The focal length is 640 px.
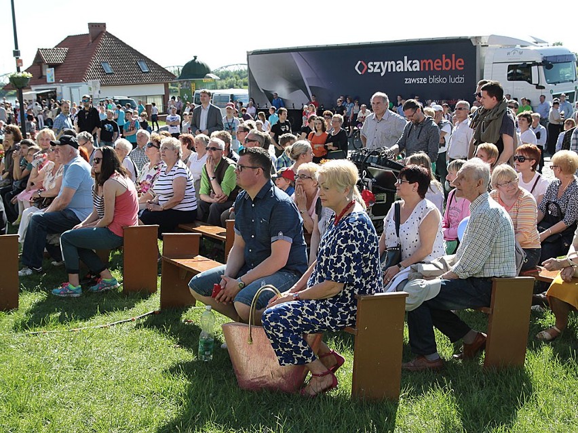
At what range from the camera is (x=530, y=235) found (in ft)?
17.5

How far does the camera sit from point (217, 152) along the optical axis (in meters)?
7.91

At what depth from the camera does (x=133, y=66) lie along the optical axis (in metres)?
54.4

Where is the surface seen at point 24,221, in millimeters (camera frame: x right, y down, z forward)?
(-3242, 66, 7855)

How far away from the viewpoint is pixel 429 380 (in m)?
4.22

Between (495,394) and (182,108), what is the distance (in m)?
38.1

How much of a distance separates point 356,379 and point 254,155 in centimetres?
176

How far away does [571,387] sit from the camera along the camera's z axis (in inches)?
158

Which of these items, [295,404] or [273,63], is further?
[273,63]

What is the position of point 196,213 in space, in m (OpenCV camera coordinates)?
(-1.15, -0.03, 7.95)

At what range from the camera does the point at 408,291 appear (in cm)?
422

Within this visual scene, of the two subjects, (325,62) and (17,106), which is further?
(17,106)

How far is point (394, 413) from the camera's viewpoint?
372 cm

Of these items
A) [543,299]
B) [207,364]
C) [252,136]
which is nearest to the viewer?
[207,364]

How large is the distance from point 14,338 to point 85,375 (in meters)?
1.10

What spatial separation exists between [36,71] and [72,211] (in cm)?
5492

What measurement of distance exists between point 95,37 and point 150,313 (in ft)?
178

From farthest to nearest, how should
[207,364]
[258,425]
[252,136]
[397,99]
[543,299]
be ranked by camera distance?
[397,99] → [252,136] → [543,299] → [207,364] → [258,425]

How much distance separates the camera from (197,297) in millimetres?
4930

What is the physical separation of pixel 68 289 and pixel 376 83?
20226 mm

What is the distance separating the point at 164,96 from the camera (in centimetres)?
5553

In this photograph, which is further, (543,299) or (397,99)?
(397,99)

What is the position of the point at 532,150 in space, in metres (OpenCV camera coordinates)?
(2.38, -0.64, 6.28)
